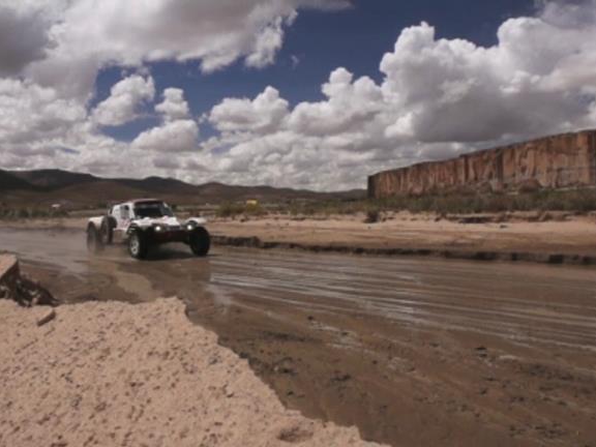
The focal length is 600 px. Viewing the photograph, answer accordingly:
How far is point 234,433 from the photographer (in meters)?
3.13

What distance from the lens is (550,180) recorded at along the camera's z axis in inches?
2183

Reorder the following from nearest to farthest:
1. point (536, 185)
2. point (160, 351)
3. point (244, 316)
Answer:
point (160, 351)
point (244, 316)
point (536, 185)

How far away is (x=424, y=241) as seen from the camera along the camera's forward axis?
1823 cm

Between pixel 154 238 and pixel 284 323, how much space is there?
850 cm

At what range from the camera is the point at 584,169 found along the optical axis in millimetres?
52767

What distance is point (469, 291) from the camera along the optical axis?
9981 mm

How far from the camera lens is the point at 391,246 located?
16.9m

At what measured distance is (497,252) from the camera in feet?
48.2

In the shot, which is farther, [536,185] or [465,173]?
[465,173]

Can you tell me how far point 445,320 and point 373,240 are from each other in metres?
11.7

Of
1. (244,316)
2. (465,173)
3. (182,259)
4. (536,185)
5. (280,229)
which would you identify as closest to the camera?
(244,316)

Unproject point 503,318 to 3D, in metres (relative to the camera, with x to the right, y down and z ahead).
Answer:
(2.60, 1.20, 7.78)

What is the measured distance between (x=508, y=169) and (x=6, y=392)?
62922 millimetres

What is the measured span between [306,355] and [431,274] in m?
7.14

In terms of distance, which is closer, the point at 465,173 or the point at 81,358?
the point at 81,358

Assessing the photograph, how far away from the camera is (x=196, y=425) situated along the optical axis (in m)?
3.29

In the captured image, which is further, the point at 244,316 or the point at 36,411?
the point at 244,316

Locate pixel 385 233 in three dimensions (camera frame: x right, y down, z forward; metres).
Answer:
(3.22, 0.37, 22.39)

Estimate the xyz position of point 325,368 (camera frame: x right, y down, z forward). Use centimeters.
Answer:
(23, 122, 506)

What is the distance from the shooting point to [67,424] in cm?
366

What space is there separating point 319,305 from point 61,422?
5064 millimetres

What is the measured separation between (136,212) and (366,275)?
7067 millimetres
